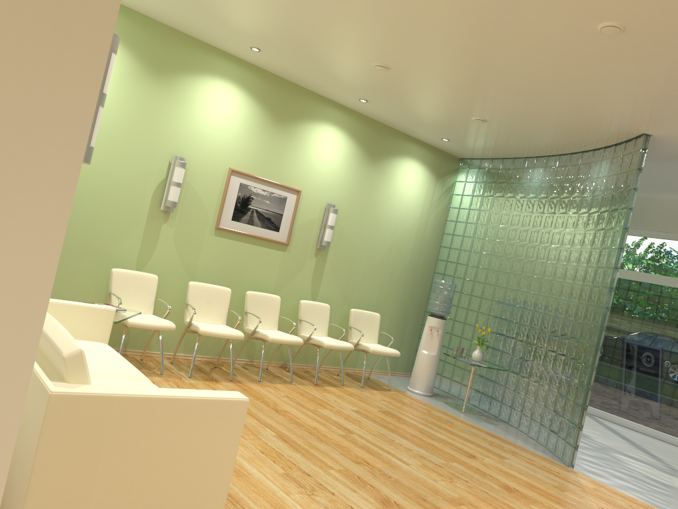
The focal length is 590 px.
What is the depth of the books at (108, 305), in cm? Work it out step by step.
Endpoints: (85, 302), (125, 311)
Physical size ≈ 34.4 cm
Size in the image = sqrt((125 - 85)^2 + (311 - 302)^2) = 41 px
Distance from the camera = focal length * physical size / size in the image = 590 * 34.4 / 41 = 495.0 cm
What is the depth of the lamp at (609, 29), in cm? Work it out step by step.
Endpoints: (598, 28), (624, 28)
Physical size ≈ 17.2 cm
Size in the image = 624 - 598 = 26 px
Distance from the camera = focal length * physical size / size in the image = 590 * 17.2 / 26 = 390.3 cm
